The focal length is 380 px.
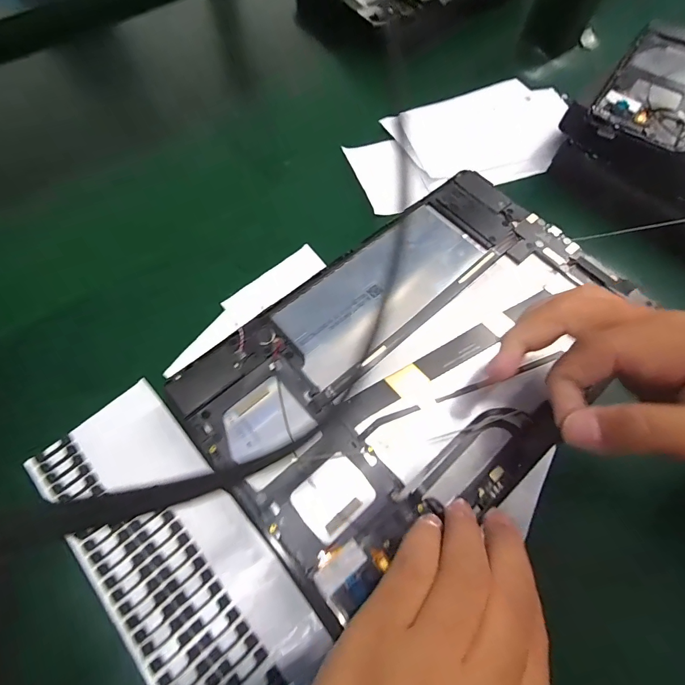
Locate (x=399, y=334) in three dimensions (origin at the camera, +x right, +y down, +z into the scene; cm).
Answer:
(3.2, -0.5, 21.4)

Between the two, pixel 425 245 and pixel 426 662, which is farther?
pixel 425 245

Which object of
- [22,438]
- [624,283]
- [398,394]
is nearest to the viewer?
[398,394]

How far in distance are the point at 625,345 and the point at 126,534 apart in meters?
0.236

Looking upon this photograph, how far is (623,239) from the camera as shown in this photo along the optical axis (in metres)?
0.276

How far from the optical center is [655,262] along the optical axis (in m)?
0.269

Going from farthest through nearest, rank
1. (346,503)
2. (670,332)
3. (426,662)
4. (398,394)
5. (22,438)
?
1. (22,438)
2. (398,394)
3. (346,503)
4. (670,332)
5. (426,662)

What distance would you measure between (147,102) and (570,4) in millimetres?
1302

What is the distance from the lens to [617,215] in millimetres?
280

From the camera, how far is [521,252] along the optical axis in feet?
0.777

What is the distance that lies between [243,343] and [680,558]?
27.1 centimetres

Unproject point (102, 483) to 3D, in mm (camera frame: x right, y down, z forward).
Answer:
(-126, 74, 202)

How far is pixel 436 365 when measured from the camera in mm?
207

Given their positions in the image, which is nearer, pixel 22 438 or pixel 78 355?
pixel 22 438

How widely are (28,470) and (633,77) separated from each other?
45.7 centimetres

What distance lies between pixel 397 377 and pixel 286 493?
8.0cm

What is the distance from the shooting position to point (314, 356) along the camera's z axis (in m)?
0.207

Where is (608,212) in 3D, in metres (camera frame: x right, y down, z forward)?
(0.196, -0.096, 0.284)

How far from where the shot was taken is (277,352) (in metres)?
0.206

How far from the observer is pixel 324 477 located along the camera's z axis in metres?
0.182

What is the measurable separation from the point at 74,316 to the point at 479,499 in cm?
36.4

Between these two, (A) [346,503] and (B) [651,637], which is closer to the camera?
(A) [346,503]

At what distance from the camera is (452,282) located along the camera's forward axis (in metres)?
0.227
